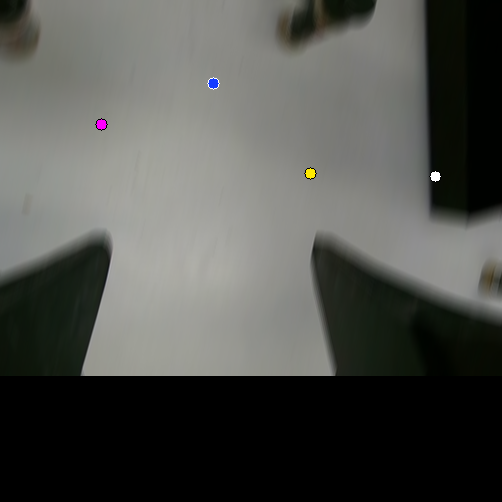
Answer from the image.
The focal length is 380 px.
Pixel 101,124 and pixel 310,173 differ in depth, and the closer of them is pixel 101,124.
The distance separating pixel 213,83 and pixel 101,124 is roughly 120 millimeters.
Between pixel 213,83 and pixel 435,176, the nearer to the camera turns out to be pixel 213,83.
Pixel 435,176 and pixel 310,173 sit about 194 millimeters from each other.
